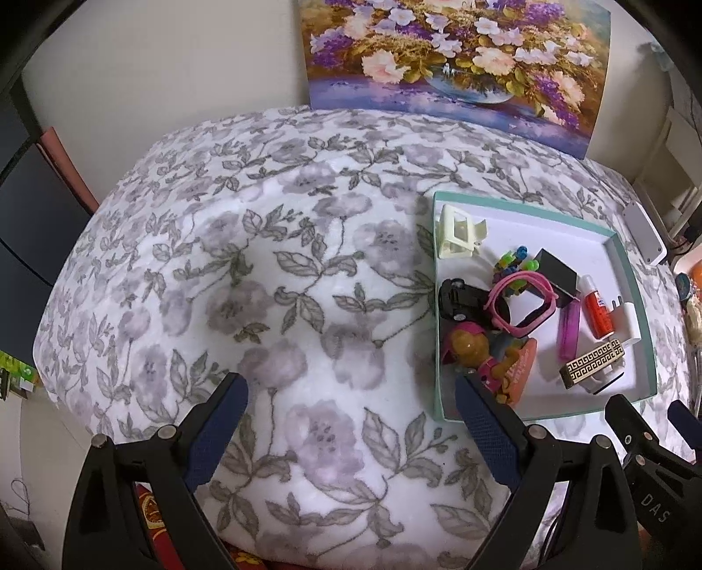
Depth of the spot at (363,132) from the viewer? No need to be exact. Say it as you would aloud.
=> Thirty-nine centimetres.
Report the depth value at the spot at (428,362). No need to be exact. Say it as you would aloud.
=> Twenty-two centimetres.
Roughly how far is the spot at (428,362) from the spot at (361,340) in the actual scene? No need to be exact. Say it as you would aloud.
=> Six centimetres.
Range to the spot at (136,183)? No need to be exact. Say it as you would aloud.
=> Forty-three centimetres.
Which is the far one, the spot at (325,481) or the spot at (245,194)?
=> The spot at (245,194).
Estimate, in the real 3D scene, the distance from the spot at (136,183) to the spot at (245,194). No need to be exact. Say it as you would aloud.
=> Thirty-eight centimetres.
